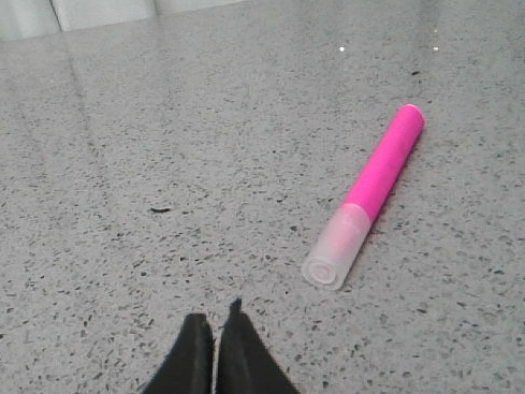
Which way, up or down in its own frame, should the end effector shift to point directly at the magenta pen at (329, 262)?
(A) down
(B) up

(A) down

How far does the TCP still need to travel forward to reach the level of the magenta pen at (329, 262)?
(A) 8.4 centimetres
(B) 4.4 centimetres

(A) 8.4 centimetres

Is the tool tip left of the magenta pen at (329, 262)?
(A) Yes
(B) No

(A) Yes

